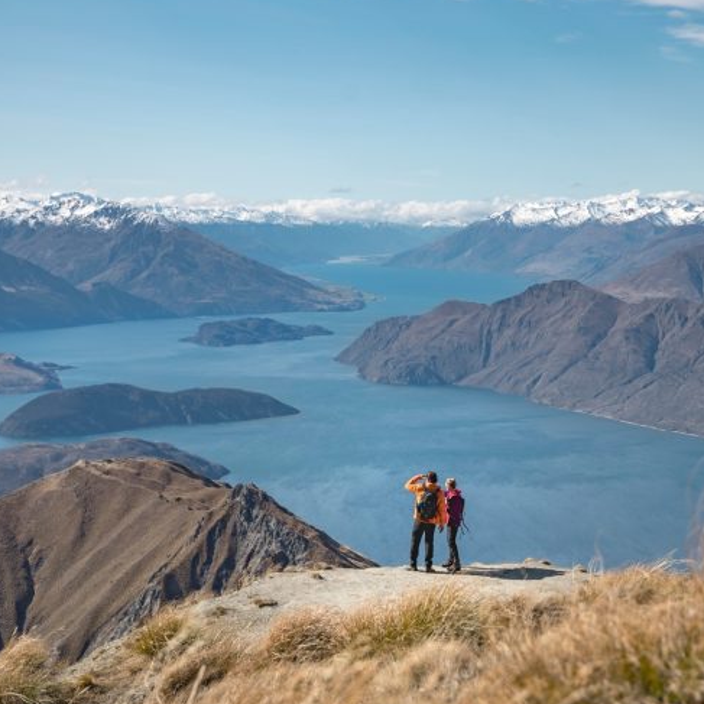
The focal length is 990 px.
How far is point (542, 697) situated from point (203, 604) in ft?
33.2

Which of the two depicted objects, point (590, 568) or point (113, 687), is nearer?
point (113, 687)

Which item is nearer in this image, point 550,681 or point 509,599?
point 550,681

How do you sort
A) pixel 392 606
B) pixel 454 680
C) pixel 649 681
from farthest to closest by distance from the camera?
pixel 392 606 → pixel 454 680 → pixel 649 681

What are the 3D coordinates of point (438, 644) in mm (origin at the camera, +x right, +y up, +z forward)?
(808, -2723, 9181)

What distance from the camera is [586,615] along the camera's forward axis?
7.36 metres

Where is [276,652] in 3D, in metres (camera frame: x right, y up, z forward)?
(-0.82, -3.28, 10.79)

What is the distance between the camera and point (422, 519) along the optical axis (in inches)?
820

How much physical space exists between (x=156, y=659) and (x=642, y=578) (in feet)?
19.8

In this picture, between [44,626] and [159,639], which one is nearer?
[159,639]

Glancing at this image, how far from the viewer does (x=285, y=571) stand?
20307 mm

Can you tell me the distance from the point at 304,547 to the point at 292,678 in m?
69.5

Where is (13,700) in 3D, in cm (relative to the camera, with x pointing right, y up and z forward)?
(-374, -386, 1102)

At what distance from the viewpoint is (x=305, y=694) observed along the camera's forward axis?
7.59 meters

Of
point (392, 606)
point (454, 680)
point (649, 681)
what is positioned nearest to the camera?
point (649, 681)

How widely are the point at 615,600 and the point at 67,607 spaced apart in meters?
72.9

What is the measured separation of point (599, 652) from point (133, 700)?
6.73 metres

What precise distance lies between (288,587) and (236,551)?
62791mm

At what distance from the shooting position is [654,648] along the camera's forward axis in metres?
6.20

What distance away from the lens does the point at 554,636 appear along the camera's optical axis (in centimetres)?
690

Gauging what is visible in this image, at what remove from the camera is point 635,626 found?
6.56m

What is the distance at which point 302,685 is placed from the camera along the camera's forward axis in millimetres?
7903

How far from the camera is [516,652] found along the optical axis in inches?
268
